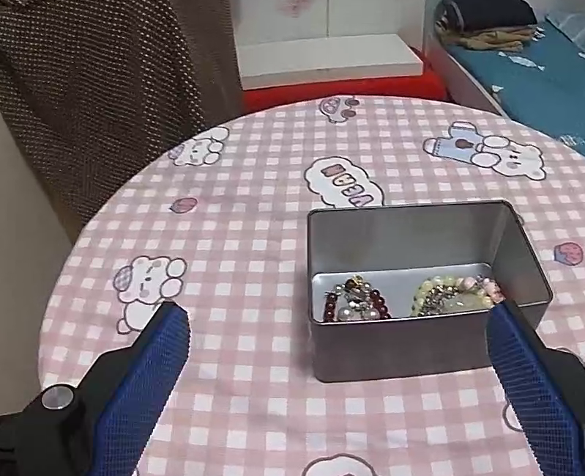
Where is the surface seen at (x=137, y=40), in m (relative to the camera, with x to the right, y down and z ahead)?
(-0.313, -0.373, 0.790)

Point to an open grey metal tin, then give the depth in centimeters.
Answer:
[416,350], 25.9 centimeters

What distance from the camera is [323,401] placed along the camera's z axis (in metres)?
0.28

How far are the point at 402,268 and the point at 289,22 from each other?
145.1 centimetres

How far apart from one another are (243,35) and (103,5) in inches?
35.00

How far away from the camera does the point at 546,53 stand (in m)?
1.32

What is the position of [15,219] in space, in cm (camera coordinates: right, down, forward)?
(-66.1, -2.5, 93.2)

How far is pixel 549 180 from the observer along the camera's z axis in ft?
1.36

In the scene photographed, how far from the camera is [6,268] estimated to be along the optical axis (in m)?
0.88

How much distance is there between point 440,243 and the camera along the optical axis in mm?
327

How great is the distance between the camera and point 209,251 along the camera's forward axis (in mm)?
382

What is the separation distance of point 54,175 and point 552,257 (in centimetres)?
109.3

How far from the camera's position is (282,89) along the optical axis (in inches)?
54.95

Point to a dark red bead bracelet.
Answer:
(358, 302)

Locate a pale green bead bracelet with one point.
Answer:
(453, 295)

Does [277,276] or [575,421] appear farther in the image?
[277,276]

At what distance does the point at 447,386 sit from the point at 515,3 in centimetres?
150.6

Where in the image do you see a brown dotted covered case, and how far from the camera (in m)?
(105, 48), 0.807 m

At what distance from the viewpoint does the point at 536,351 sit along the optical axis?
8.8cm

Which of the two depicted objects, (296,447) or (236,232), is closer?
(296,447)

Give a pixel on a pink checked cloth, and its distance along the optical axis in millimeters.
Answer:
(222, 254), 380 millimeters

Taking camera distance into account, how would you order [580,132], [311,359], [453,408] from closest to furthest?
[453,408] → [311,359] → [580,132]
